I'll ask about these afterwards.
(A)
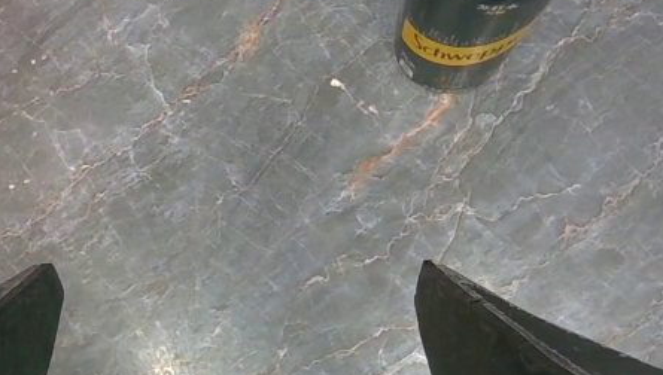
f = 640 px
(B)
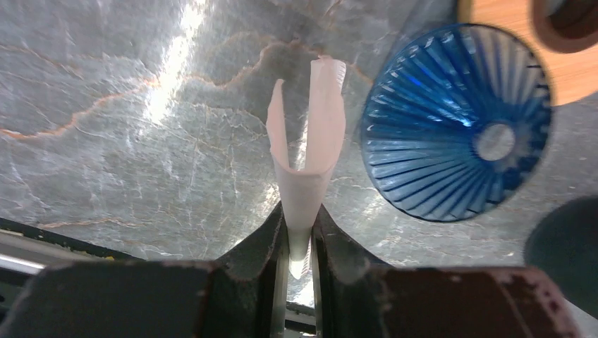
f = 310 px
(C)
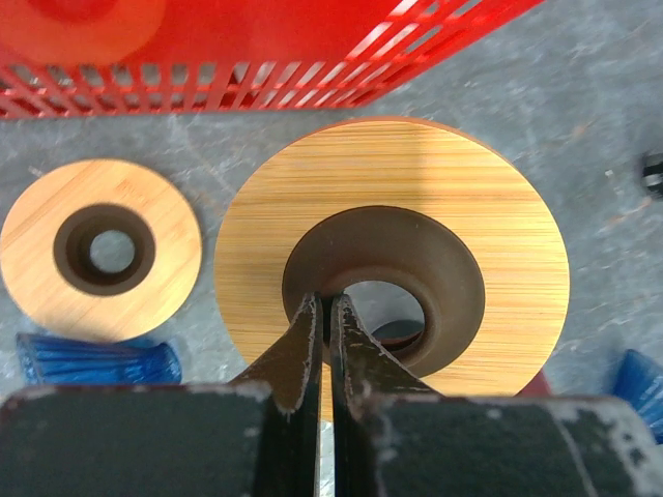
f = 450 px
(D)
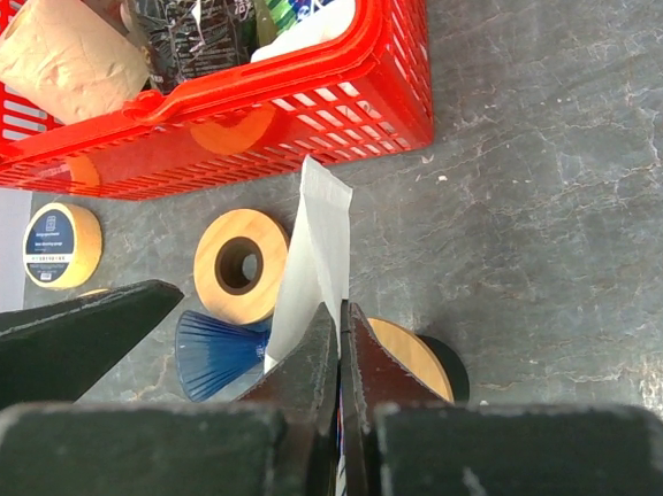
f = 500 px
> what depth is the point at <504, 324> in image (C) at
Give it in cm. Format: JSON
{"result_cm": 14.7}
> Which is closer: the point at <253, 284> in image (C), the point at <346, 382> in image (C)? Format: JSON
{"result": "point at <346, 382> in image (C)"}
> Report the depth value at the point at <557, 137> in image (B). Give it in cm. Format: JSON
{"result_cm": 21.8}
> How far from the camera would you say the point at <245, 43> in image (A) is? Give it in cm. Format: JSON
{"result_cm": 36.6}
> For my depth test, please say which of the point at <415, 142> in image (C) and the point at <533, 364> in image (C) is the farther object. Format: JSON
{"result": "point at <533, 364> in image (C)"}
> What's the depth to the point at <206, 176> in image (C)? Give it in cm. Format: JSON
{"result_cm": 33.9}
